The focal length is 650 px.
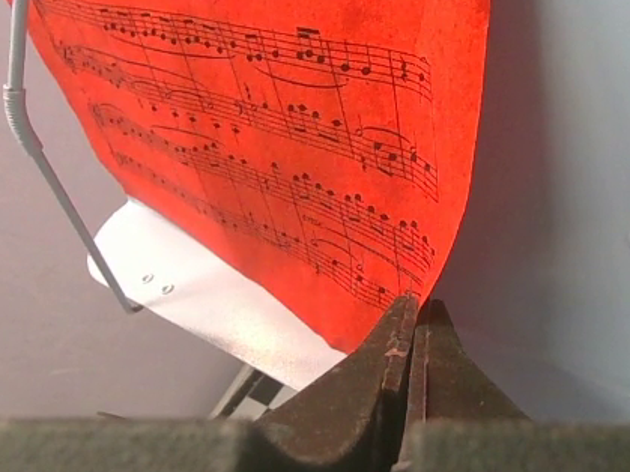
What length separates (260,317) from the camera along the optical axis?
22.4 cm

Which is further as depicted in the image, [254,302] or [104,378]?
[104,378]

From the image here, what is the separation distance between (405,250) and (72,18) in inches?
5.05

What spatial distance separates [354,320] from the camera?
184 millimetres

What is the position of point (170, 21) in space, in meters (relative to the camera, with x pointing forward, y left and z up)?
(0.172, 0.035, 0.053)

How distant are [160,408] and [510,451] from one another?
2.618ft

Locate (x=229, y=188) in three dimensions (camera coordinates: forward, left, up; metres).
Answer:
(0.204, 0.025, 0.014)

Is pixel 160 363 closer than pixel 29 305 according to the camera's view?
No

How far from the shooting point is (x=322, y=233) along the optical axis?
177mm

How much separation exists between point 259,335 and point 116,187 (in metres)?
0.524

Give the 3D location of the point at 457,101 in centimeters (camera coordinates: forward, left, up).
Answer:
(11.4, -2.5, 2.4)

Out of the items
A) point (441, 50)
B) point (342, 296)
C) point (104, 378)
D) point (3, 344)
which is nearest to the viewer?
point (441, 50)

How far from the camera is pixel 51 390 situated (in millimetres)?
680

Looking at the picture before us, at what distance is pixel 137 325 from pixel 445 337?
67.3cm

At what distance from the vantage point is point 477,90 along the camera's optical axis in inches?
4.26

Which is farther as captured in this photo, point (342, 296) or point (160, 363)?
point (160, 363)

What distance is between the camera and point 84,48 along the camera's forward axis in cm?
21.8

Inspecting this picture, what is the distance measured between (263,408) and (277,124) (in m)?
0.627

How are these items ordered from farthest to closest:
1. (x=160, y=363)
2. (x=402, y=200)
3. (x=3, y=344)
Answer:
(x=160, y=363)
(x=3, y=344)
(x=402, y=200)

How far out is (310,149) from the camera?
160 mm

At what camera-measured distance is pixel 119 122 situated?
23.4cm

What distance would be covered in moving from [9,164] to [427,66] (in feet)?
1.901

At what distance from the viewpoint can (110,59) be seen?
0.208m
